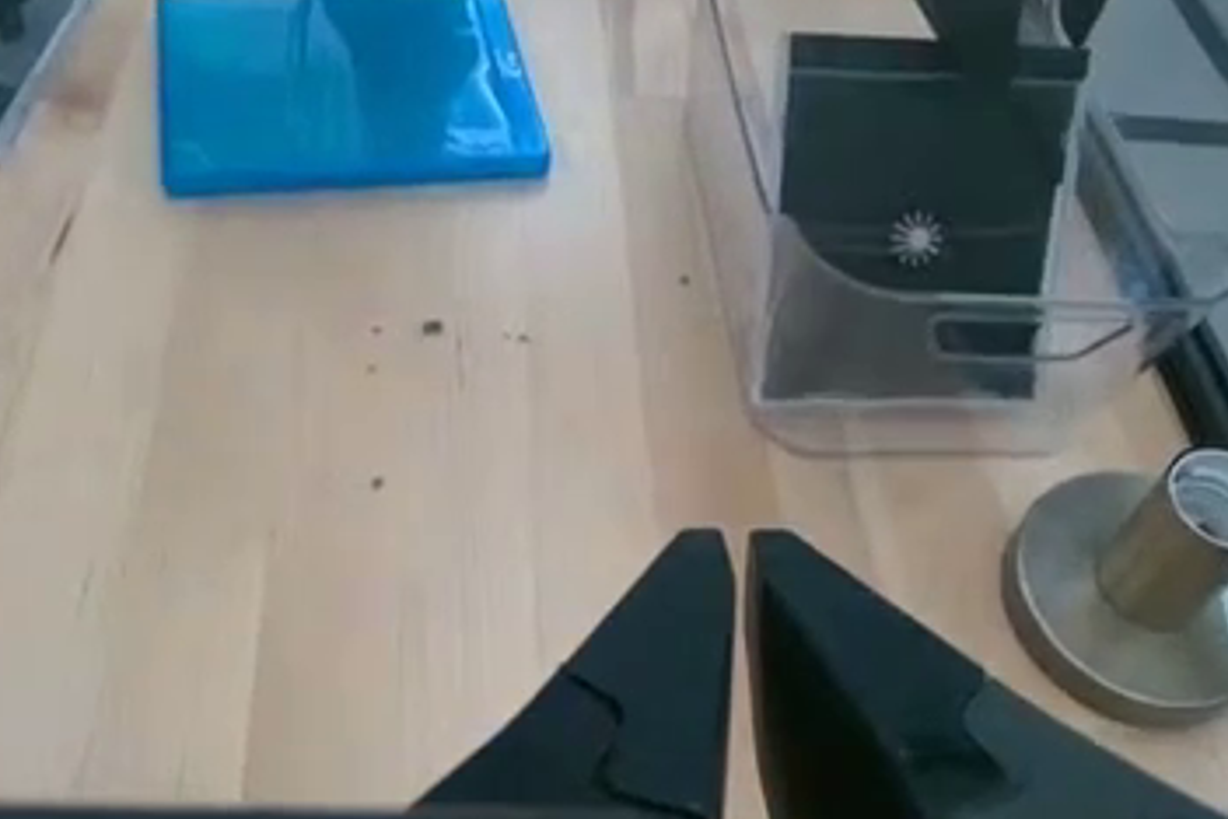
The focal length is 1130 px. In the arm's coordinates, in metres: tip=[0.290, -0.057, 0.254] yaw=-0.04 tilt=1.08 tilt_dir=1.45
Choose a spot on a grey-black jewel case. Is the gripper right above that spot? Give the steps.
Grey-black jewel case: at (921, 201)
Spot straight below the gripper: below the image
Offset right in the image: about 0.128 m
Offset up in the image: about 0.285 m
Image right, in the arm's axes = (cos(yaw), sin(yaw)) = (cos(-0.04), sin(-0.04)) = (0.999, -0.040)
Image up, in the arm's axes = (-sin(yaw), cos(yaw)) = (0.040, 0.999)
Move = offset right * image right + offset up * image up = 0.128 * (0.999, -0.040) + 0.285 * (0.040, 0.999) = (0.139, 0.280) m
Goal = tip + move = (0.290, -0.057) + (0.139, 0.280) = (0.429, 0.223) m
Distance to move = sqrt(0.139^2 + 0.280^2) = 0.313 m
Lined up (within 0.02 m)? 0.313 >= 0.02, so no
